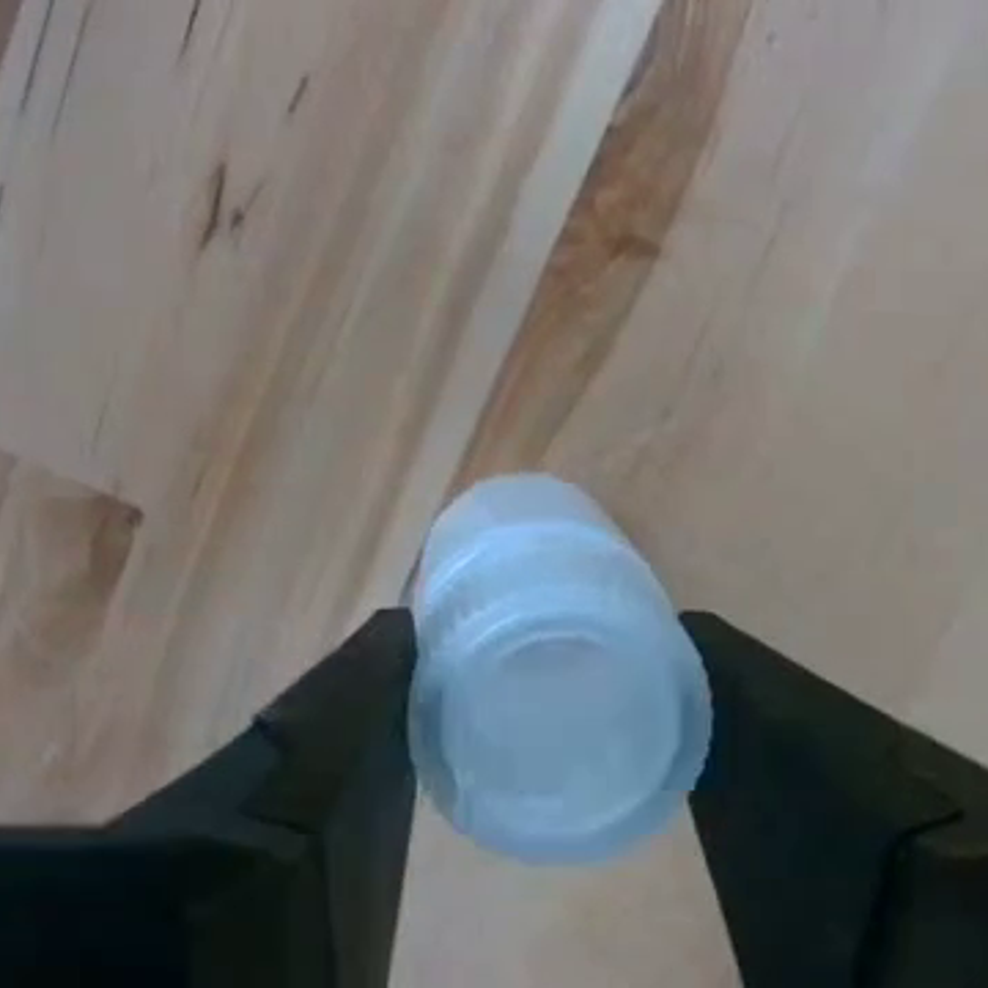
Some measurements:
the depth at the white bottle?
89 millimeters
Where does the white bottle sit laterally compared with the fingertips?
left: 2 millimeters
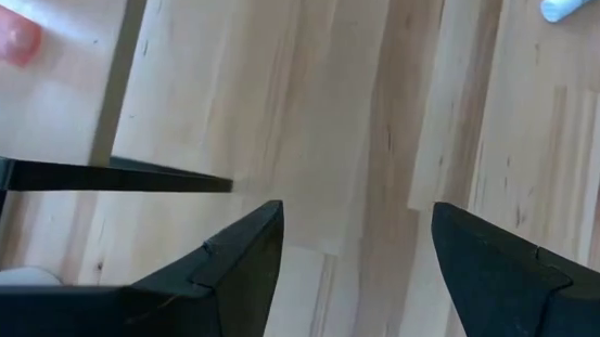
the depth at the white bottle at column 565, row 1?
251 millimeters
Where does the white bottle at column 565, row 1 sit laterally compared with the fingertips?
right: 157 millimeters
